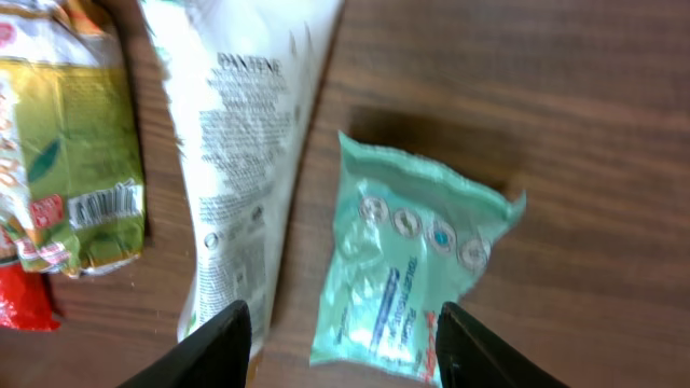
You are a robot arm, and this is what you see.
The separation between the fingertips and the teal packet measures 5.9cm.
